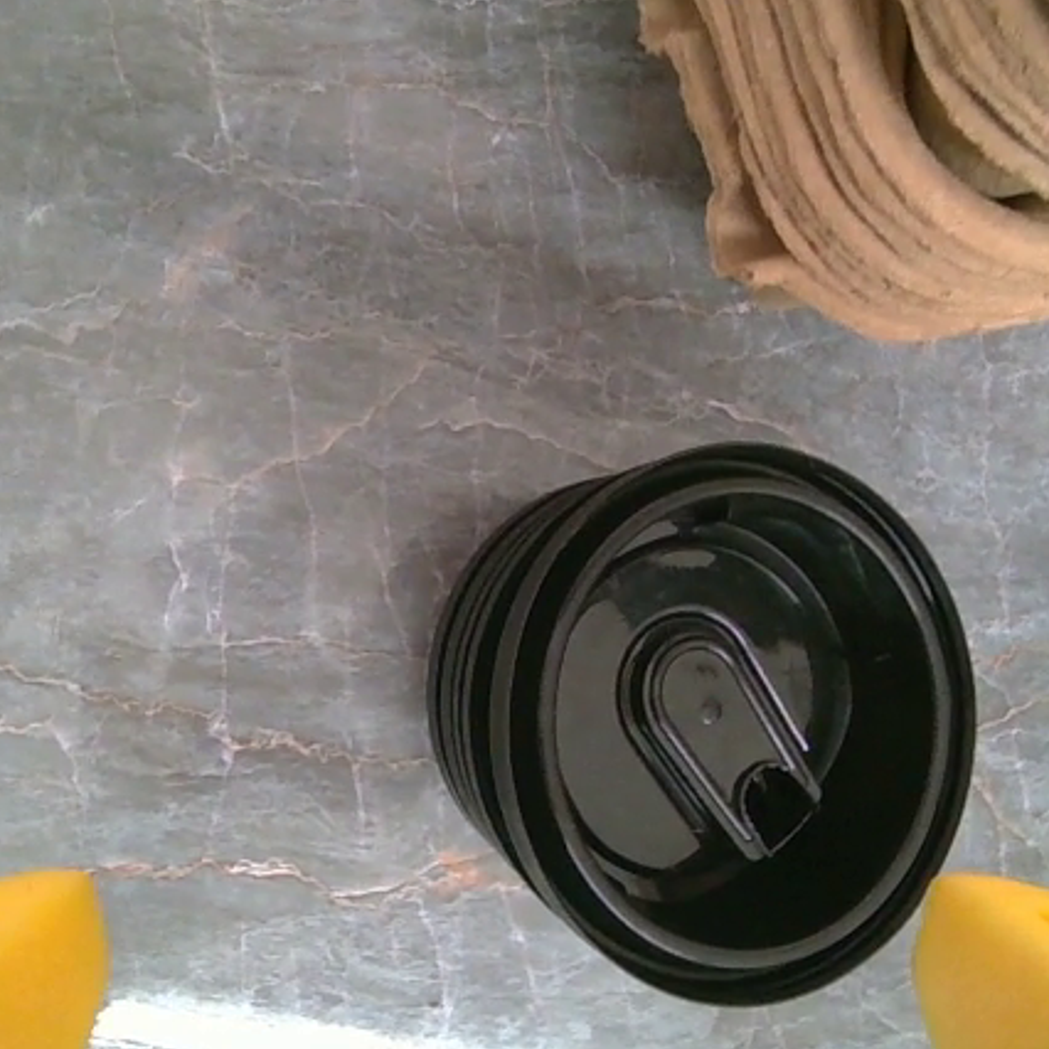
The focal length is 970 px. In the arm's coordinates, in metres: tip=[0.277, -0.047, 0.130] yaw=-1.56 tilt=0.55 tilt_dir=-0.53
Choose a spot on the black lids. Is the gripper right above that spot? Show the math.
Black lids: pixel (707, 705)
Spot straight below the gripper: (345, 729)
Offset right in the picture ~ 0.065 m
Offset up in the picture ~ 0.007 m
Picture right, in the arm's axes = (cos(yaw), sin(yaw)) = (cos(-1.56), sin(-1.56)) = (0.011, -1.000)
Picture up, in the arm's axes = (-sin(yaw), cos(yaw)) = (1.000, 0.011)
Move = offset right * picture right + offset up * picture up = 0.065 * (0.011, -1.000) + 0.007 * (1.000, 0.011) = (0.008, -0.065) m
New position = tip + move = (0.277, -0.047) + (0.008, -0.065) = (0.285, -0.112) m
Distance to move = sqrt(0.008**2 + (-0.065)**2) = 0.065 m
Lined up (within 0.02 m)? 0.065 >= 0.02, so no
